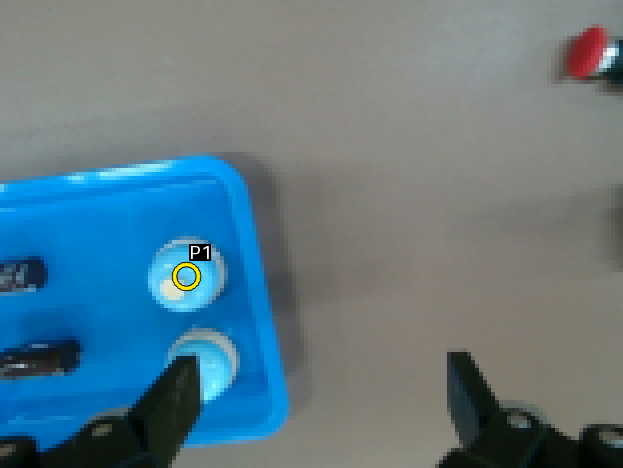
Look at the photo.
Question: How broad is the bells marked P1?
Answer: Probably around 0.062 metres.

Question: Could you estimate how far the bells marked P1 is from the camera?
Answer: It's 0.346 metres away.

